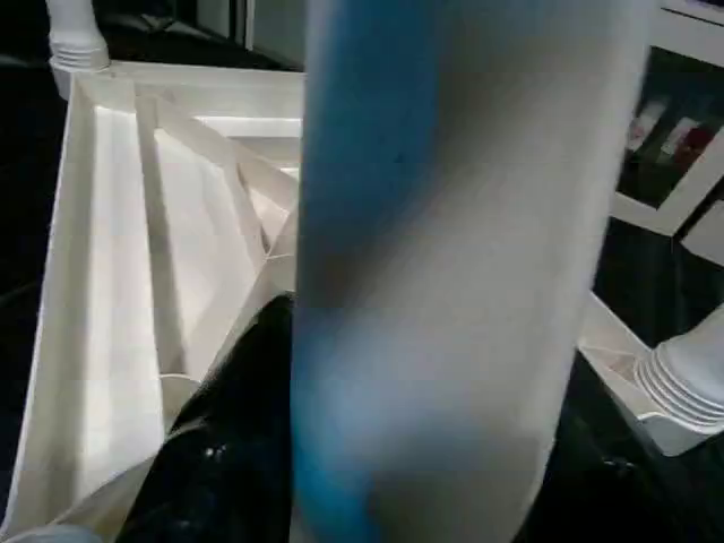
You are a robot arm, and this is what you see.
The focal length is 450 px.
How much distance lies between the white leg located at x=453, y=260 and the surface at x=363, y=475, point to point? Answer in a sentence.
=> The white leg located at x=453, y=260 and the surface at x=363, y=475 sit about 3.5 centimetres from each other.
Not the pixel distance, the real one: how far is the surface at x=248, y=350 from the surface at x=192, y=438? Answer in a sentence.
=> The distance separating the surface at x=248, y=350 and the surface at x=192, y=438 is roughly 1.8 centimetres.
What distance is the white leg located at x=453, y=260 from the camera at? Answer in a sentence.
=> The distance from the camera to the white leg located at x=453, y=260 is 5.4 centimetres.
Estimate depth: the surface at x=402, y=493. Answer in a sentence.
=> From the viewpoint of this photo, the surface at x=402, y=493 is 6.5 centimetres away.
distance the surface at x=210, y=272 and the surface at x=402, y=493
Answer in a sentence.
=> distance from the surface at x=210, y=272 to the surface at x=402, y=493 is roughly 25.5 centimetres
